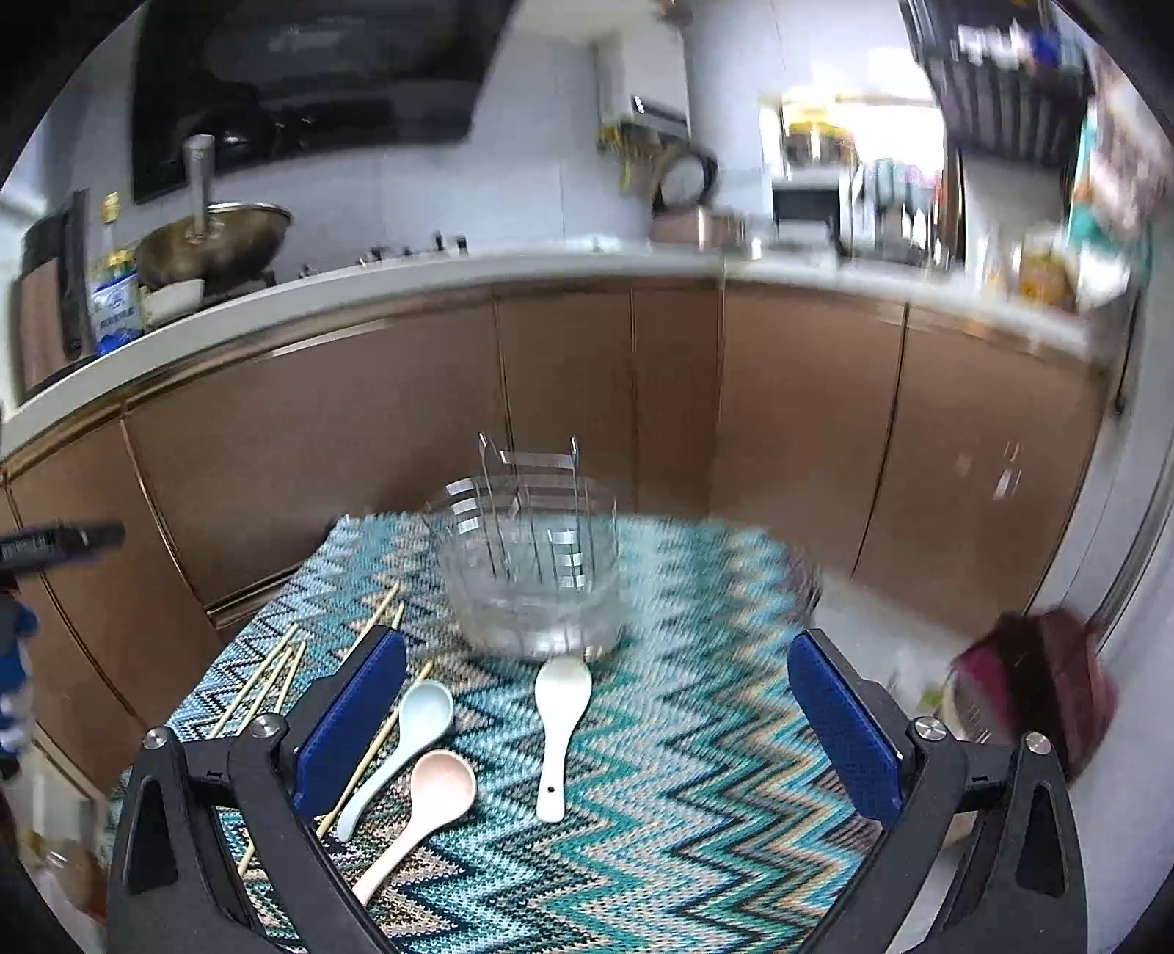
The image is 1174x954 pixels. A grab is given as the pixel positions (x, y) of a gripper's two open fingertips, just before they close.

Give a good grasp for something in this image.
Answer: [[409, 779], [492, 798]]

